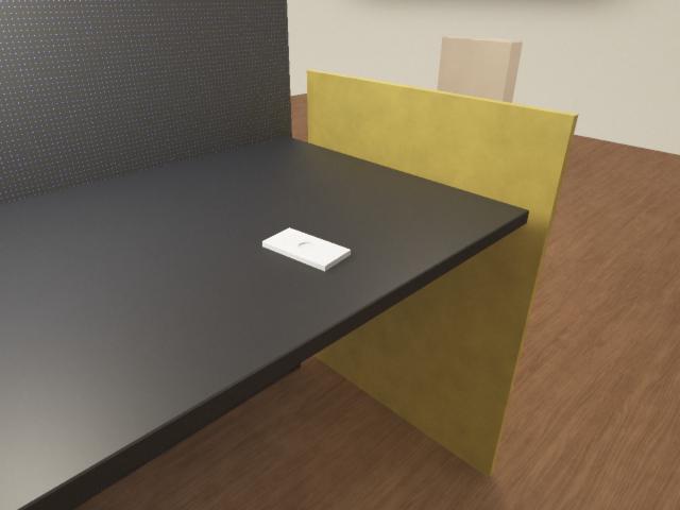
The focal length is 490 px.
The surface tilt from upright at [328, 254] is 90°.
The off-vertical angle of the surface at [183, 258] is 90°.
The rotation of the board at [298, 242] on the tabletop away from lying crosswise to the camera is 37°.
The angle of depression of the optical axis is 29°.
